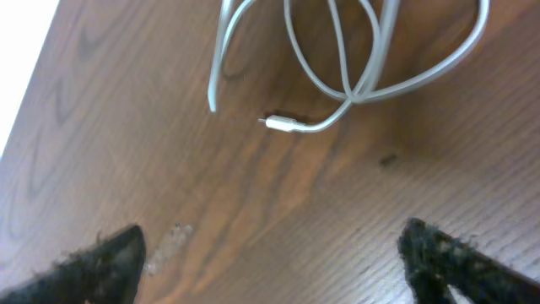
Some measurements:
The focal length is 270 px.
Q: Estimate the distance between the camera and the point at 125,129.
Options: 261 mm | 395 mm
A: 261 mm
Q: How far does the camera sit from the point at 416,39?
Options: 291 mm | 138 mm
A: 138 mm
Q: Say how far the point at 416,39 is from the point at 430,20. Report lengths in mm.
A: 10 mm
